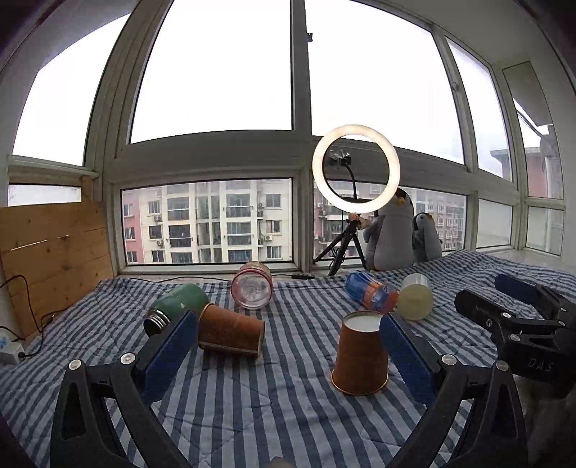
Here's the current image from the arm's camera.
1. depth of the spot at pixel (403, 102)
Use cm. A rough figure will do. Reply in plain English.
From where the picture was taken, the spot at pixel (403, 102) is about 72 centimeters away.
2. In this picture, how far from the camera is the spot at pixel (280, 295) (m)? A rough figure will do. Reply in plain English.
Measured from the camera, the spot at pixel (280, 295) is 0.51 meters away.
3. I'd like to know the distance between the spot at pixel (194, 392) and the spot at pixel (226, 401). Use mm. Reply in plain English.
The real-world distance between the spot at pixel (194, 392) and the spot at pixel (226, 401) is approximately 41 millimeters.
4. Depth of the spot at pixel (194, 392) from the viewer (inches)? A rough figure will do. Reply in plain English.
The range from the camera to the spot at pixel (194, 392) is 8 inches.
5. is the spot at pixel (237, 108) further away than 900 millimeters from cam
No.
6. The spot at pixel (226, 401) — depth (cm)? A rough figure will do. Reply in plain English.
Measured from the camera, the spot at pixel (226, 401) is 19 centimeters away.
